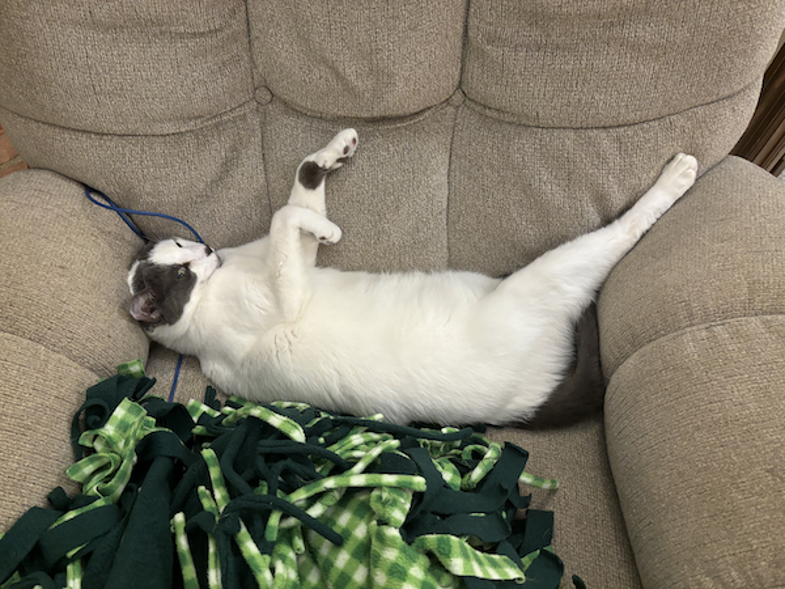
In terms of distance from the camera, does the spot at (206, 373) exceed the spot at (139, 18)?
A. No
B. Yes
B. Yes
Estimate depth: the cat at (391, 318).
A. 156.3 cm
B. 97.2 cm
C. 60.5 cm
C. 60.5 cm
I'm trying to figure out how much farther back the spot at (641, 203) is than the spot at (32, 380). Any idea?
A. 18.8 cm
B. 28.5 cm
C. 12.3 cm
D. 8.1 cm
D. 8.1 cm
How far is the spot at (32, 380) located from the cat at (391, 318)?
A. 55.7 cm
B. 33.5 cm
B. 33.5 cm
Judging from the image, how far is the spot at (139, 18) from the spot at (641, 203)?
A. 27.4 cm
B. 52.6 cm
B. 52.6 cm
